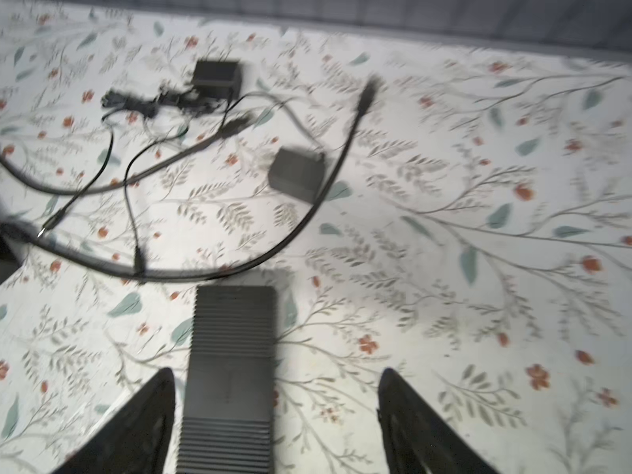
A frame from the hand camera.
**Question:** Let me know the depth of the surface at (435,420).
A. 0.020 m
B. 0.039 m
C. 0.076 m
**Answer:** C.

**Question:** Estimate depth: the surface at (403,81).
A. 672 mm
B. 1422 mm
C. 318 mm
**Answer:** C.

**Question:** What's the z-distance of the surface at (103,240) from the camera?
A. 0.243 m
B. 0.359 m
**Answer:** A.

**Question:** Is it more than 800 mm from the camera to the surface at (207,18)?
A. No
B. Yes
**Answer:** A.

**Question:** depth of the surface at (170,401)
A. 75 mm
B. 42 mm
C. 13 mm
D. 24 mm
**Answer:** A.

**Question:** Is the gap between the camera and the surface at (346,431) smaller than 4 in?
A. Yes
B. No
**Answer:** B.

